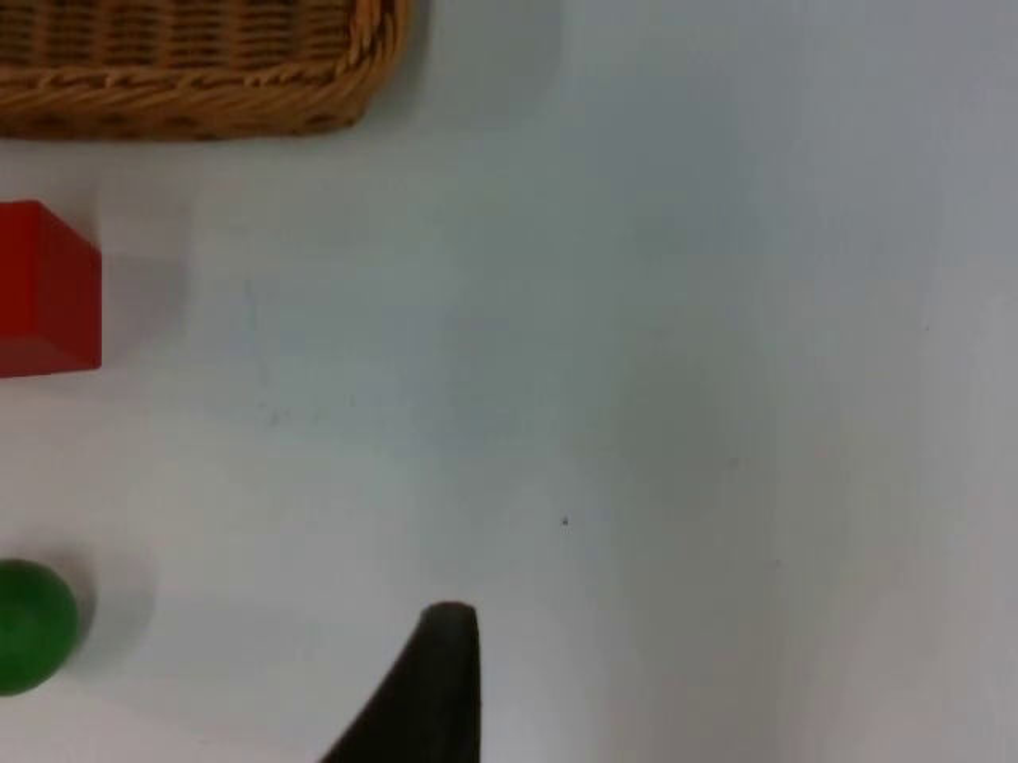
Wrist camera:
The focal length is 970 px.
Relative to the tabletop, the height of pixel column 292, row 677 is 0.0 cm.
